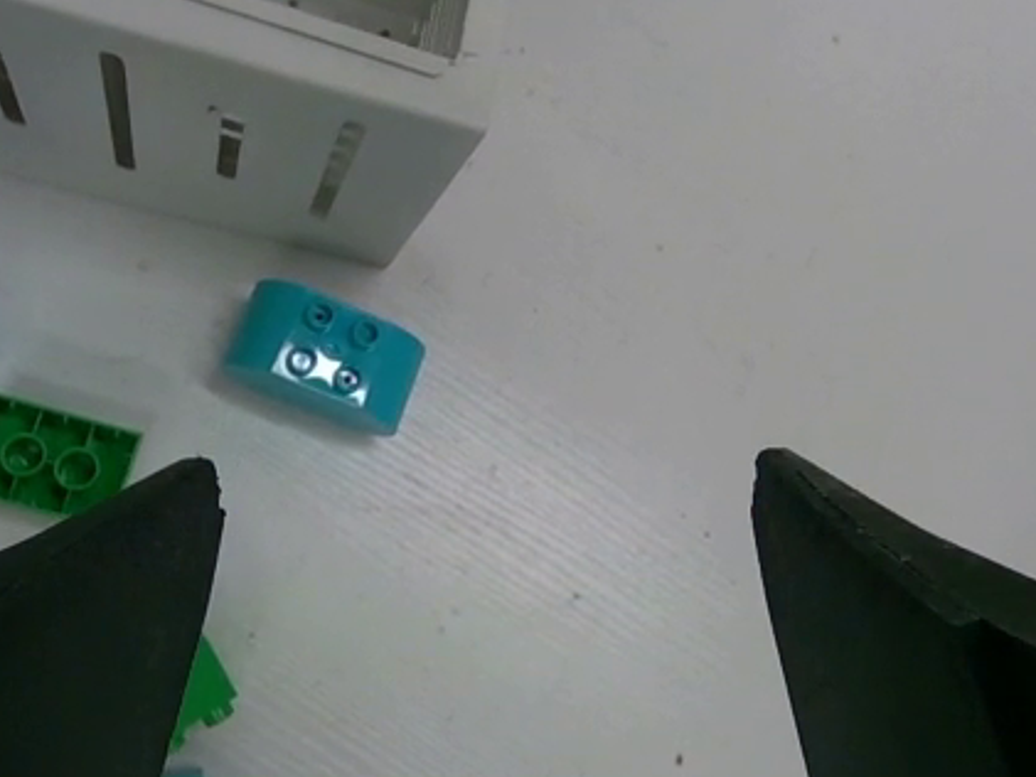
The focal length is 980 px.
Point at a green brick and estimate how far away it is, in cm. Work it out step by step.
Location: (40, 458)
Edge pixels: (34, 508), (61, 411)
Size in the image = sqrt((61 - 34)^2 + (508 - 411)^2) = 101 px
Real size ≈ 3.1 cm
Depth = focal length * real size / size in the image = 980 * 3.1 / 101 = 30.1 cm
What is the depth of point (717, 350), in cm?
41.0
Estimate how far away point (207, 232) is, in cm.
35.0
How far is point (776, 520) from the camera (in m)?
0.134
